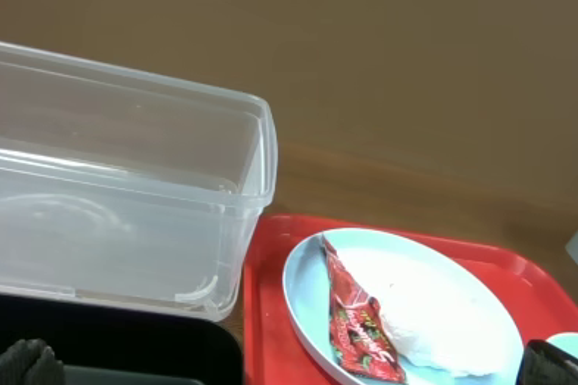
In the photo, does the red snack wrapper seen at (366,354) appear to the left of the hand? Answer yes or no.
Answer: no
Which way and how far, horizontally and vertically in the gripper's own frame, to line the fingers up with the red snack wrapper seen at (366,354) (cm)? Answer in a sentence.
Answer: The alignment correction needed for the red snack wrapper seen at (366,354) in the tool frame is 5.2 centimetres right and 16.5 centimetres down.
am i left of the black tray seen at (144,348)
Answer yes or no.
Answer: no
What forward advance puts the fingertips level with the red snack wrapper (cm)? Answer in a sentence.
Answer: The red snack wrapper lies ahead of the gripper tips, along the gripper axis, by 17.1 centimetres.
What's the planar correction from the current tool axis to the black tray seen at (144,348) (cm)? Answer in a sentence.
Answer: The in-plane displacement from the gripper axis to the black tray seen at (144,348) amounts to 8.4 centimetres left and 12.7 centimetres down.
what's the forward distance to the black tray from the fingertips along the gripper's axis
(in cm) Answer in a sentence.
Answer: The black tray lies ahead of the gripper tips, along the gripper axis, by 13.7 centimetres.
